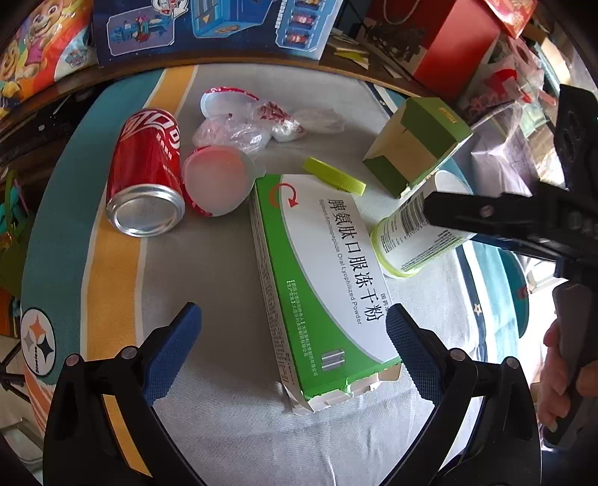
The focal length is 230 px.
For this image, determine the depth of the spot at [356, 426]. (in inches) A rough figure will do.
5 inches
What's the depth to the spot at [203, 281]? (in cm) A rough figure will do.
15 centimetres
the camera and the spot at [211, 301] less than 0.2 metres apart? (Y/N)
Y
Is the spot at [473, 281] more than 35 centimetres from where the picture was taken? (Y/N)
N
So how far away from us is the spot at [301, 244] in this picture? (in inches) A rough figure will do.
5 inches
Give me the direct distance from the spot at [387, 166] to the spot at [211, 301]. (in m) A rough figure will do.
0.21 metres
